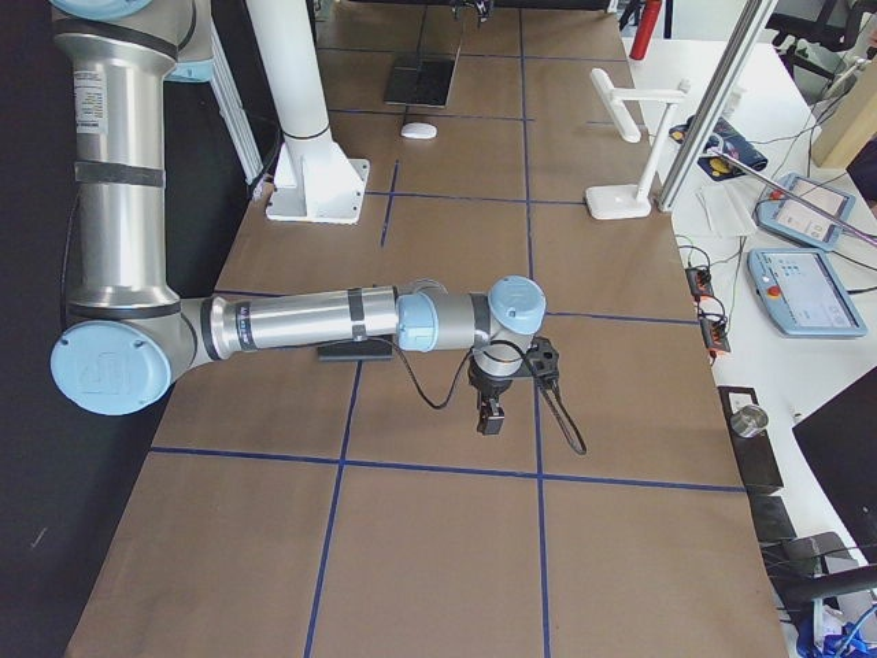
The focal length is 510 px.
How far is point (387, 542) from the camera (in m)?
0.935
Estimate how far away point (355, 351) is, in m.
1.151
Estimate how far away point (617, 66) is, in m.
1.886
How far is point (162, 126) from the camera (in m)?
0.585
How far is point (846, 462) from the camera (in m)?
0.892
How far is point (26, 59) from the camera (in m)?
0.742
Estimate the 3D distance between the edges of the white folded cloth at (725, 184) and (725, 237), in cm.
21.7
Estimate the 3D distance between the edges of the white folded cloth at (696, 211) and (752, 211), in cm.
16.1
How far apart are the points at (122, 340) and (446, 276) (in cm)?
84.5
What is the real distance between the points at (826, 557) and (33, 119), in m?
1.591
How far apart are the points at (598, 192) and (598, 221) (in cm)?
9.6
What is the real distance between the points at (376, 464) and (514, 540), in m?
0.304
